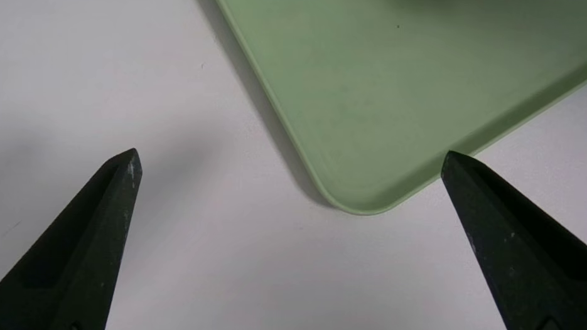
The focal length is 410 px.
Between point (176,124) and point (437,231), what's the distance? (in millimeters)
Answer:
172 millimeters.
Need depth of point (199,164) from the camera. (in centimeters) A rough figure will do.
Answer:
22 centimeters.
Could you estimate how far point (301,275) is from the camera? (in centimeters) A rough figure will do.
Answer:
24 centimeters.
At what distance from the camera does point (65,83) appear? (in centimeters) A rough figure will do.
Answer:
20 centimeters.
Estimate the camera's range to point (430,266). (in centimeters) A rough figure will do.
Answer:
26 centimeters.
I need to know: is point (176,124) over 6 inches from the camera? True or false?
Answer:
True.
